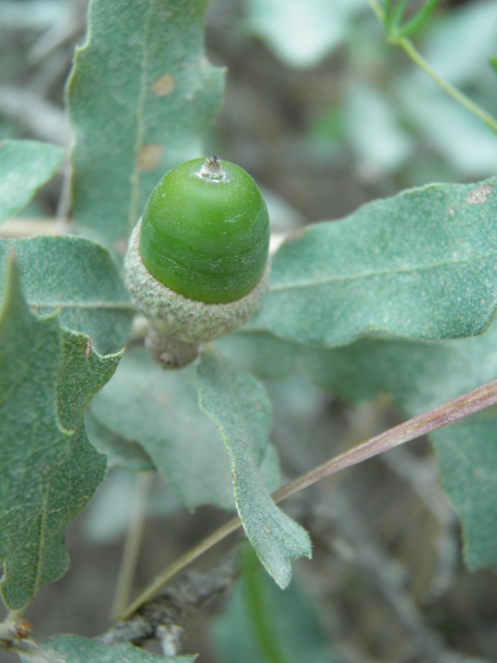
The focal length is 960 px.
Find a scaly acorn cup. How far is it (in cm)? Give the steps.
Location: (199, 258)
Endpoints: (170, 368), (220, 161)
Size in the image = √((220 − 170)² + (368 − 161)²) = 213 px
Actual size ≈ 2.1 cm
Depth = focal length × actual size ÷ size in the image = 960 × 2.1 ÷ 213 = 9.5 cm
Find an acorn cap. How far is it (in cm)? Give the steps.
Location: (182, 308)
Endpoints: (126, 283), (244, 323)
Size in the image = √((244 − 126)² + (323 − 283)²) = 125 px
Actual size ≈ 1.3 cm
Depth = focal length × actual size ÷ size in the image = 960 × 1.3 ÷ 125 = 10.0 cm
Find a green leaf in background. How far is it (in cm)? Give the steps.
Location: (246, 454)
Endpoints: (215, 356), (288, 582)
Size in the image = √((288 − 215)² + (582 − 356)²) = 237 px
Actual size ≈ 2.3 cm
Depth = focal length × actual size ÷ size in the image = 960 × 2.3 ÷ 237 = 9.3 cm
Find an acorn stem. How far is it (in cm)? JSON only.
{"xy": [170, 350], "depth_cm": 10.6}
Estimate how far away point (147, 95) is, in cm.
11.1
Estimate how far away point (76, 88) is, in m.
0.107
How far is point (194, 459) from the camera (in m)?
0.109
